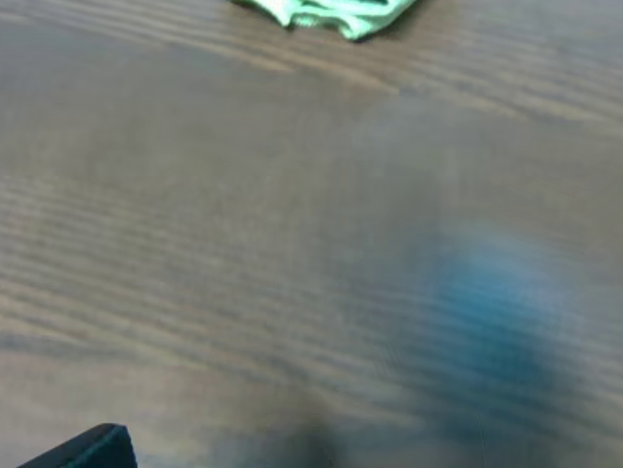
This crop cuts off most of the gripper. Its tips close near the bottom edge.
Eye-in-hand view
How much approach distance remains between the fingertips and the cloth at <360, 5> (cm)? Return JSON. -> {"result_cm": 26.7}
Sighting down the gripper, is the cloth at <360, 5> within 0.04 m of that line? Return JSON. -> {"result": false}
